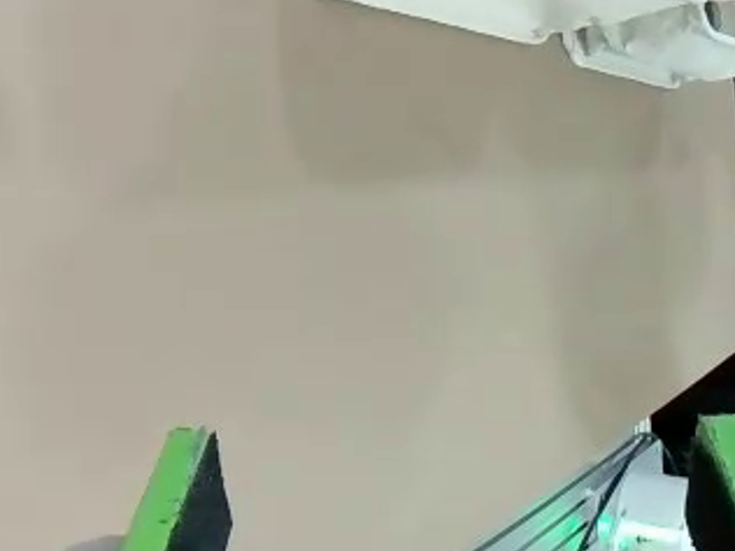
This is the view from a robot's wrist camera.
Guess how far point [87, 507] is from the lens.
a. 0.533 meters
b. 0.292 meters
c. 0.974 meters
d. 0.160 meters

b

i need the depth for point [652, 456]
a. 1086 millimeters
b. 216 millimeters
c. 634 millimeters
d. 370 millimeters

a

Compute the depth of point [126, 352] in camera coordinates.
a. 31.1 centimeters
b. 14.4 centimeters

a

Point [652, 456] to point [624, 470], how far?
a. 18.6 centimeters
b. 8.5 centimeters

b

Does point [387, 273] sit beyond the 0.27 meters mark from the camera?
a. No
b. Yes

b

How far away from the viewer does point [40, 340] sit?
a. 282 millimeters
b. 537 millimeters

a

